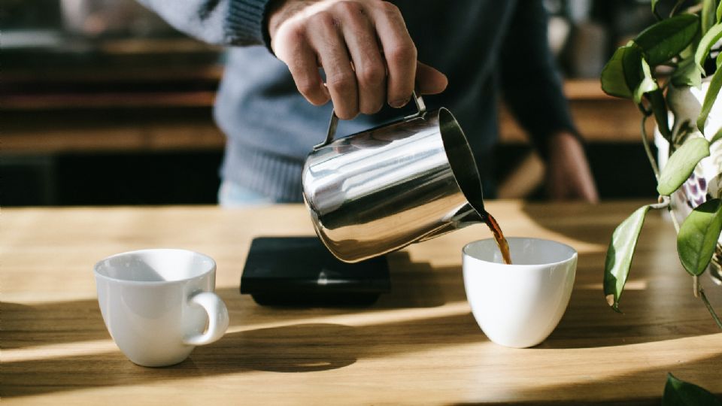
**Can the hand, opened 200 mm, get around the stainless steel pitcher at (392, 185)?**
yes

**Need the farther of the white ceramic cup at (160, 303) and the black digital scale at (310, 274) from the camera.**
the black digital scale

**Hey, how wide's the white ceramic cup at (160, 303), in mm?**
about 90 mm

